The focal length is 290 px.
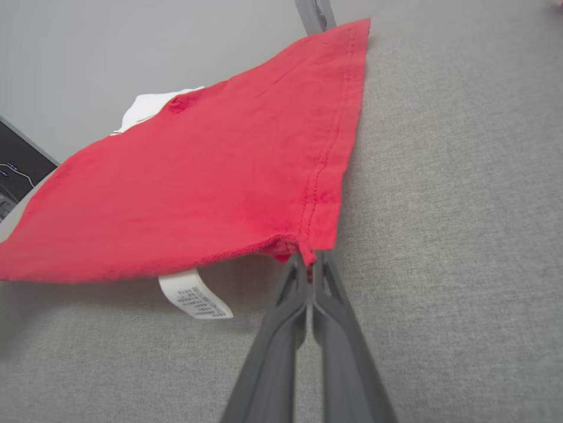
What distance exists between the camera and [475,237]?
0.128m

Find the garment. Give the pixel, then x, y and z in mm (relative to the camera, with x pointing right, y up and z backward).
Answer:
(194, 175), at (-65, 26, -228)

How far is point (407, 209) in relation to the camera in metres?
0.154

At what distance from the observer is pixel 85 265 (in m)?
0.188

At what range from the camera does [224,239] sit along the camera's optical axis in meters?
0.161

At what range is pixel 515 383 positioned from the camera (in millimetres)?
89

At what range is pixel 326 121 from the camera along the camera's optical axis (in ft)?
0.696

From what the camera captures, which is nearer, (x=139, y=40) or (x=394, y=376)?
(x=394, y=376)

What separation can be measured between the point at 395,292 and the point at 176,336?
0.129 meters

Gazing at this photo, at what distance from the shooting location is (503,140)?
0.151 metres

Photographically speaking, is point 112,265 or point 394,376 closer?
point 394,376

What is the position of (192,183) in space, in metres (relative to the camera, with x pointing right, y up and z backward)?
(-0.065, 0.020, -0.222)

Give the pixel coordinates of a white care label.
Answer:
[194, 297]

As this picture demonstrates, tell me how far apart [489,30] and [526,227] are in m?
0.208

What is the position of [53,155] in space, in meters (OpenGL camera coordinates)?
(-0.781, 0.190, -1.053)

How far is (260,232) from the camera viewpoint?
0.159m

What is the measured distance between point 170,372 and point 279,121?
7.29 inches

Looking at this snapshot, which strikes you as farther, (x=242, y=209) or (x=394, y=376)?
(x=242, y=209)

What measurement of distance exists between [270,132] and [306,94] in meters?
0.049
